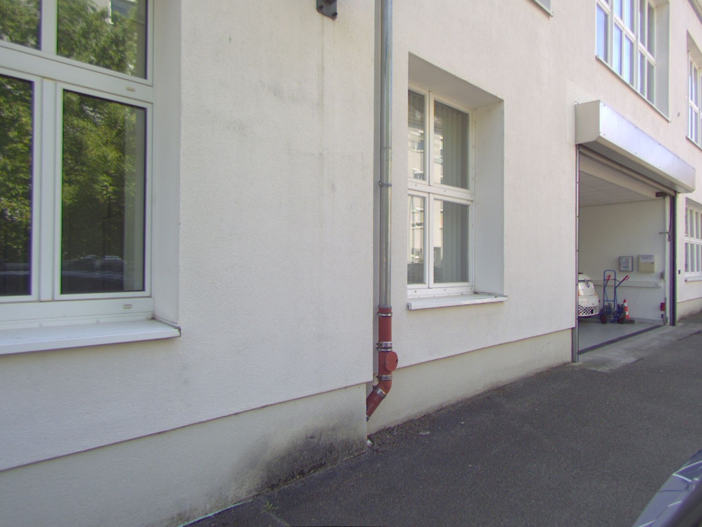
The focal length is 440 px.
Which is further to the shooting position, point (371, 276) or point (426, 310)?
point (426, 310)

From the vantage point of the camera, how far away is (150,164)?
8.99 feet

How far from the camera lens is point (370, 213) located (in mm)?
3509

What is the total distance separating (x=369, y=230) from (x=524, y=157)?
3066 mm

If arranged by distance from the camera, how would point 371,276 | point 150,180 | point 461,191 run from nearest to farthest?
point 150,180, point 371,276, point 461,191

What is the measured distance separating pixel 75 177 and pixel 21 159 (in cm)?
490

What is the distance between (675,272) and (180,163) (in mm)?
12451

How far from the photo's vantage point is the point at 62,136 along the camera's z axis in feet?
7.80

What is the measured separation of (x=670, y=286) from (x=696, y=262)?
415cm

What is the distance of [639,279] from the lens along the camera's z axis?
452 inches

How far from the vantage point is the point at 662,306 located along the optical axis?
1115 centimetres

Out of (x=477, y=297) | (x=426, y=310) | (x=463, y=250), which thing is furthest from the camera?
(x=463, y=250)

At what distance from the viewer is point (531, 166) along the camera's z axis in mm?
5691

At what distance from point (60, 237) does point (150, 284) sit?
56 cm

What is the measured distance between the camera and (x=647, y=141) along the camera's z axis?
26.1 ft

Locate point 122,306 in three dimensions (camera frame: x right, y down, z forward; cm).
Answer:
(-138, 25, 259)

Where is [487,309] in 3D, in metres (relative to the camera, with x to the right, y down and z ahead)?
(1.52, 0.49, 4.93)

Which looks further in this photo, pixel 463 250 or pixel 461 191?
pixel 463 250

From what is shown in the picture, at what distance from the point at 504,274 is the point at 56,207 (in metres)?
4.54

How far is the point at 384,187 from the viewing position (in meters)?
3.71

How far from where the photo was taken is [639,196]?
11279 millimetres

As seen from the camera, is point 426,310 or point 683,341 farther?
point 683,341

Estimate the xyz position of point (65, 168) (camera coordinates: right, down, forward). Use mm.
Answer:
(-1612, -515, 2397)
